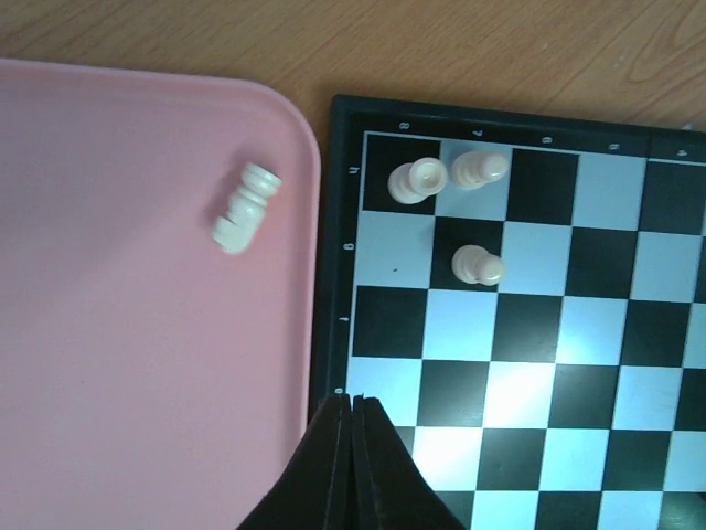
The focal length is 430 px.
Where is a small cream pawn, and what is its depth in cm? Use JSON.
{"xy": [234, 231], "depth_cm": 18.3}
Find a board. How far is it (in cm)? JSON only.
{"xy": [543, 394], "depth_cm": 19.9}
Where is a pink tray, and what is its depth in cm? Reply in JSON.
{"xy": [156, 348], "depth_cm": 19.3}
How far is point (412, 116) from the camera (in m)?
0.179
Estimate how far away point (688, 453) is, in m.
0.210
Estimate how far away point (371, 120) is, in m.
0.178
